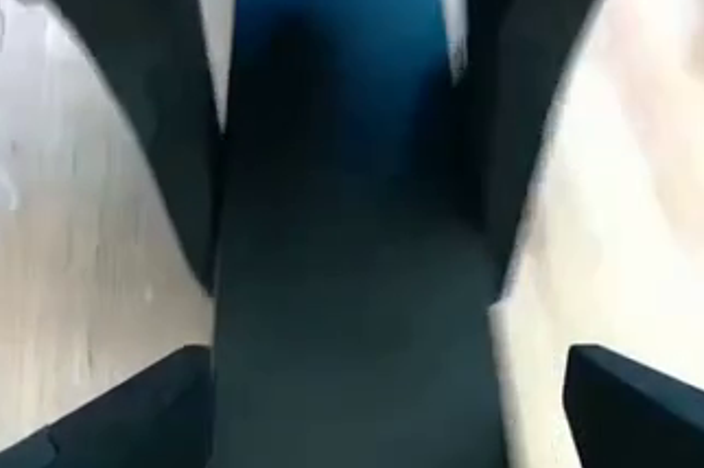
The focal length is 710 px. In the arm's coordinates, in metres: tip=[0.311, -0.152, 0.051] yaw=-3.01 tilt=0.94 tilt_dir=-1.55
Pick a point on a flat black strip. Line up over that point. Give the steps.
Flat black strip: at (348, 298)
Spot straight below the gripper: (368, 402)
Offset right in the image ≈ -0.003 m
Offset up in the image ≈ 0.019 m
Image right, in the arm's axes = (cos(yaw), sin(yaw)) = (cos(-3.01), sin(-3.01)) = (-0.991, -0.131)
Image up, in the arm's axes = (-sin(yaw), cos(yaw)) = (0.131, -0.991)
Move = offset right * image right + offset up * image up = -0.003 * (-0.991, -0.131) + 0.019 * (0.131, -0.991) = (0.005, -0.018) m
Target = tip + move = (0.311, -0.152) + (0.005, -0.018) = (0.316, -0.170) m
Distance to move = sqrt(0.005^2 + (-0.018)^2) = 0.019 m
Lined up already (within 0.02 m)? 0.019 < 0.02, so yes
